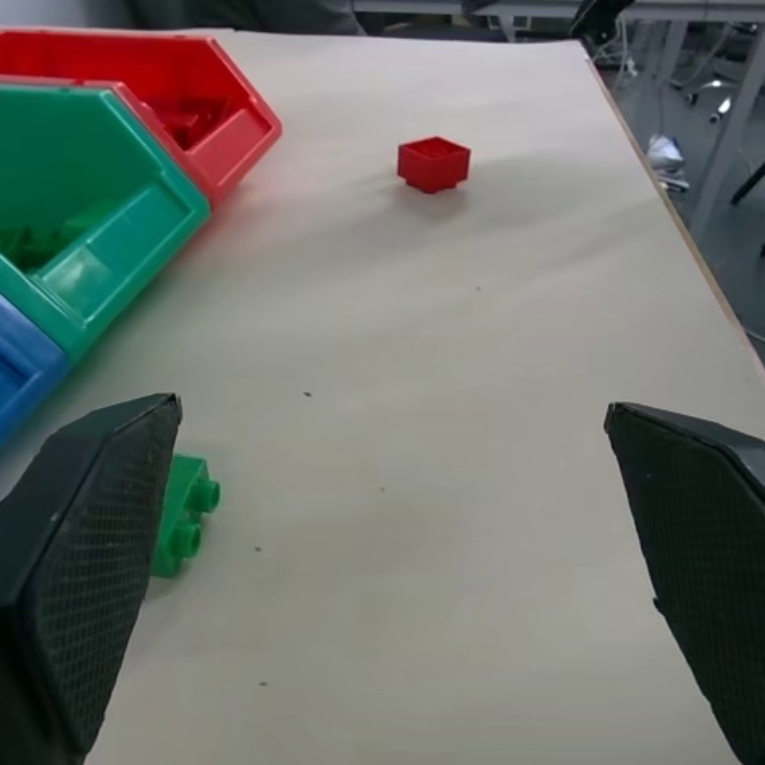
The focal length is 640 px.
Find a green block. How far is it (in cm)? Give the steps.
Location: (194, 494)
Endpoints: (177, 573), (199, 458)
Size in the image = √((199 − 177)² + (573 − 458)²) = 117 px
Real size ≈ 3.1 cm
Distance = focal length × real size ÷ size in the image = 640 × 3.1 ÷ 117 = 17.0 cm
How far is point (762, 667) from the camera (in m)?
0.065
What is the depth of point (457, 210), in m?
0.350
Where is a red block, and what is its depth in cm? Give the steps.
Location: (431, 163)
Endpoints: (397, 165), (467, 165)
Size in the image = 467 − 397 = 70 px
Real size ≈ 4.0 cm
Distance = focal length × real size ÷ size in the image = 640 × 4.0 ÷ 70 = 36.6 cm
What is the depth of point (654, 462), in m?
0.087
